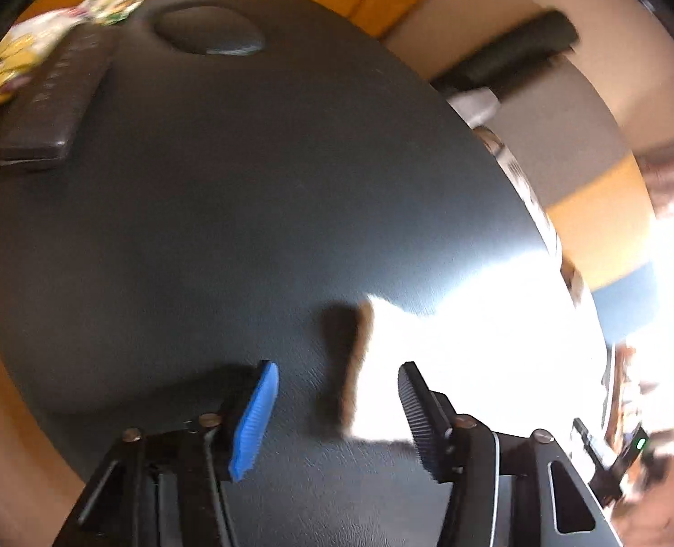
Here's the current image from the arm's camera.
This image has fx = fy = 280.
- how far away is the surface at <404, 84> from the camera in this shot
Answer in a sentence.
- The distance from the camera to the surface at <404, 84> is 10.9 inches.
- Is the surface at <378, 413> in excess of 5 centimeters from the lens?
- yes
